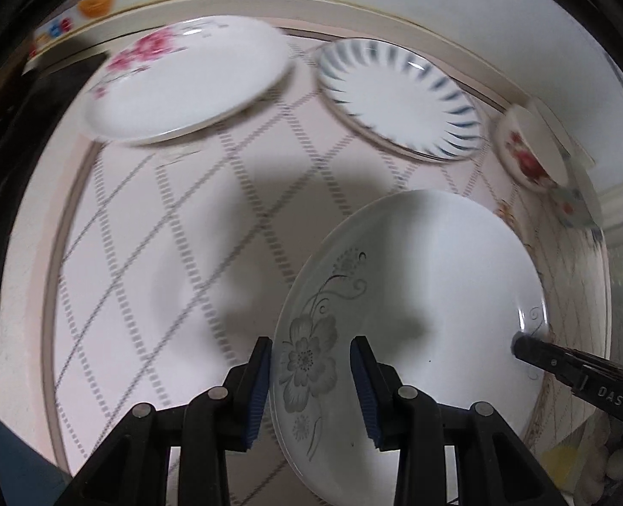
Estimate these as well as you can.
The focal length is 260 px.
> Who's farther from the camera here, the point at (x=502, y=127) or the point at (x=315, y=406)?
[1] the point at (x=502, y=127)
[2] the point at (x=315, y=406)
[1]
> Between the point at (x=299, y=493) and the point at (x=229, y=197), what's the distance?
[1] 23 centimetres
[2] 38 centimetres
[1]
> Find the depth of the point at (x=379, y=141).
[1] 21 centimetres
[2] 11 centimetres
[1]
